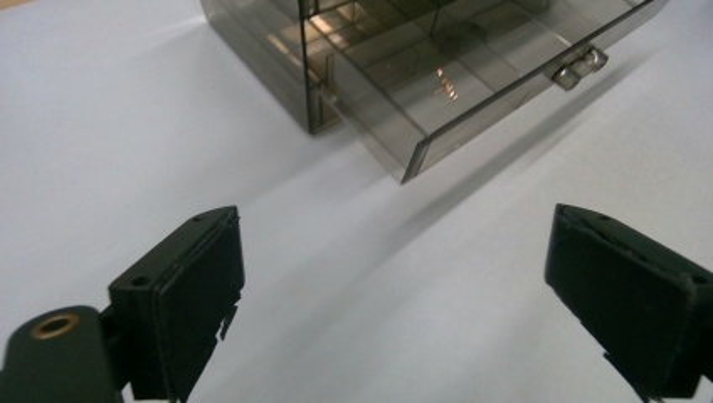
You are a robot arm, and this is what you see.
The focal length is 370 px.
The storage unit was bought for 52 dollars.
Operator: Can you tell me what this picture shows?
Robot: Two black gripper fingers are held over a white surface, facing a smoky transparent drawer unit with one drawer pulled open.
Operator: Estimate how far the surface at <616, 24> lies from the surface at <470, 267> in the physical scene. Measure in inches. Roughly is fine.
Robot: approx. 6 inches
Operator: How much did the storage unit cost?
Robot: 52 dollars
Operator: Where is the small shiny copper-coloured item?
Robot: In the open drawer
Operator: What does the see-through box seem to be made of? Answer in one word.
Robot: Plastic
